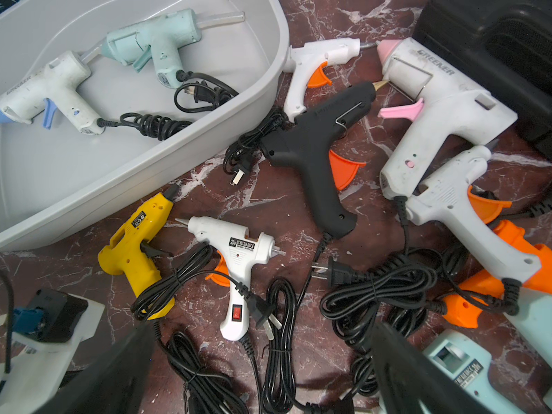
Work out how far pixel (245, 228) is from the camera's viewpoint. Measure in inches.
10.6 inches

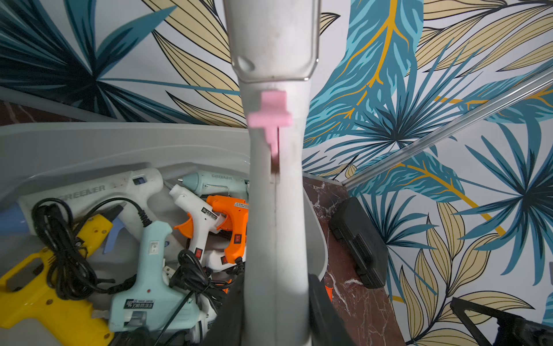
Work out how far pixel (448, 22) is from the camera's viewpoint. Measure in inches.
14.2 inches

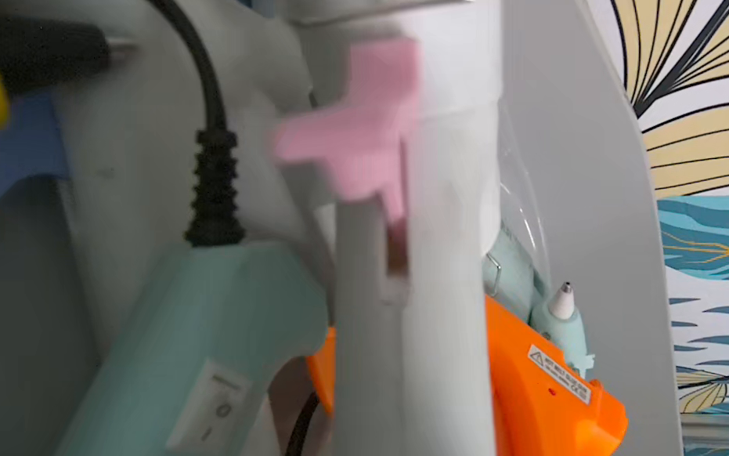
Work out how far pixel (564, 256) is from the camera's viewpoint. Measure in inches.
13.9 inches

